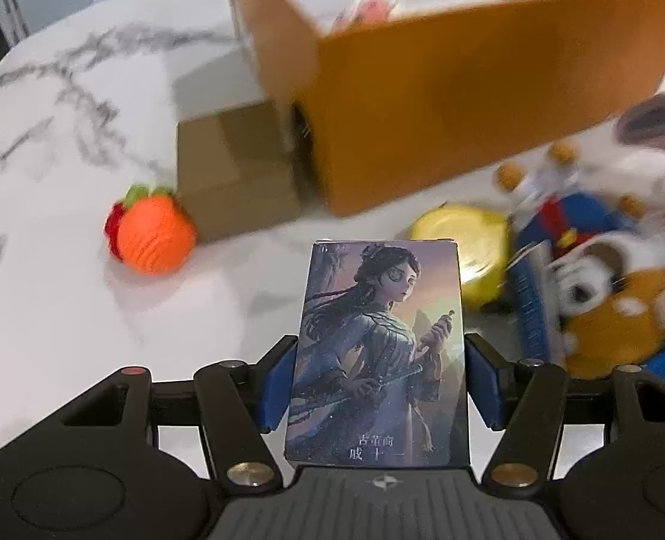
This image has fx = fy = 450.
Would you say the orange storage bin at (481, 98) or pixel (629, 332) is farther from the camera? The orange storage bin at (481, 98).
Need depth of the marble table at (53, 266) from the camera. 9.9 in.
Quick one: the illustrated card box at (378, 357) nearer the lens than pixel (307, 79)? Yes.
What distance separates pixel (327, 24) from the camera? 14.0 in.
Which of these is closer to the viewer: pixel (287, 272) or pixel (172, 129)? Pixel (287, 272).
For pixel (595, 172) and pixel (136, 352), whose distance to the camera is larger? Pixel (595, 172).
Taking depth into account, what's the distance between pixel (327, 24) and the illustrated card box at (378, 357)? 13.1 in.
